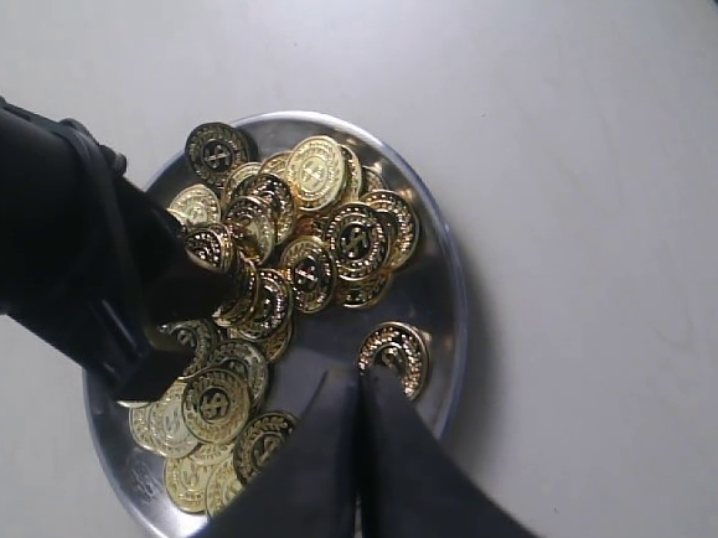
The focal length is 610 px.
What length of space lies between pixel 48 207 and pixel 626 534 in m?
0.21

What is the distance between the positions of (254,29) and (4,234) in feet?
0.68

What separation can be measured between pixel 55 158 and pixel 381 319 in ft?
0.46

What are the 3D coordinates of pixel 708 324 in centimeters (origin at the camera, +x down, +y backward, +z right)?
(1.8, -20.6, 11.7)

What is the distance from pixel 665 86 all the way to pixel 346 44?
0.471ft

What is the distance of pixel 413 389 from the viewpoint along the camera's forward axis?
0.24 metres

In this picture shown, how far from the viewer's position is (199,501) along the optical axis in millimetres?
276

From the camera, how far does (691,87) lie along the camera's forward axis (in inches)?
8.69

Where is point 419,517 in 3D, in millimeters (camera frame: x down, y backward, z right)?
(28, -70, 7)

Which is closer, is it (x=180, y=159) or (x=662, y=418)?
(x=662, y=418)

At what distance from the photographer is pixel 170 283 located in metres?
0.22

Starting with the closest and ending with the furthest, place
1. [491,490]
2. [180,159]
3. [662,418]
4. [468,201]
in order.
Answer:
[662,418]
[491,490]
[468,201]
[180,159]

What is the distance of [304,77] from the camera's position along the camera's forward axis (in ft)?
0.99

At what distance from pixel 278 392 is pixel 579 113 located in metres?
0.17

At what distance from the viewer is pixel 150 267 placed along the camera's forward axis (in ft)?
0.69

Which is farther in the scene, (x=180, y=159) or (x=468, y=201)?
(x=180, y=159)

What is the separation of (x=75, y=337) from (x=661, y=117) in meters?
0.21

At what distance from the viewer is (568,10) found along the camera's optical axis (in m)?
0.25

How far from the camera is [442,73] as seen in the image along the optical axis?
268mm

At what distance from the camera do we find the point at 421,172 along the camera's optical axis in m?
0.26

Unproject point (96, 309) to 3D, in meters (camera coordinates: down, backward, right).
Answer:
(0.012, -0.177, -0.076)

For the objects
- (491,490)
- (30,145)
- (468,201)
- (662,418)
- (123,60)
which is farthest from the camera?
(123,60)
